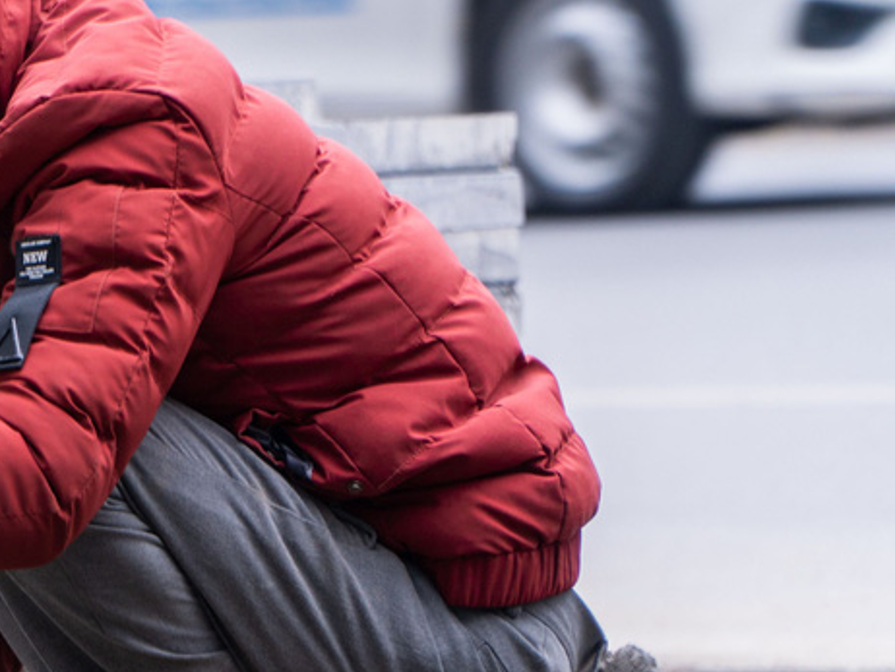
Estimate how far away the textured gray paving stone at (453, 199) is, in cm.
899.2
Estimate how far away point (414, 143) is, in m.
8.992
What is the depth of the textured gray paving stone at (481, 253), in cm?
894.5
